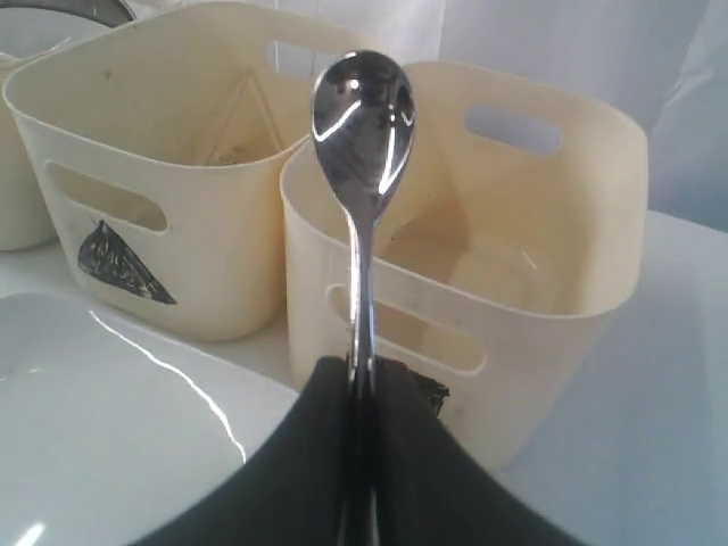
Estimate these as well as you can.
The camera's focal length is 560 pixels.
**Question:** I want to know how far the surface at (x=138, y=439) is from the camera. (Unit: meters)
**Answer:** 0.309 meters

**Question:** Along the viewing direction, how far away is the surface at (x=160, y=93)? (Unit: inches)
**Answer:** 17.4 inches

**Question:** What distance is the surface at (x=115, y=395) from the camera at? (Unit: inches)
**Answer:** 12.9 inches

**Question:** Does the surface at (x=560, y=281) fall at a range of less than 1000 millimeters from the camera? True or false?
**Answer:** true

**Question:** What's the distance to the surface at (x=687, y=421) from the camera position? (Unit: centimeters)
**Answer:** 36.6 centimeters

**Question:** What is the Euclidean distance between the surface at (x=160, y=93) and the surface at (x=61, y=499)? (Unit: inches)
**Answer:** 11.6 inches

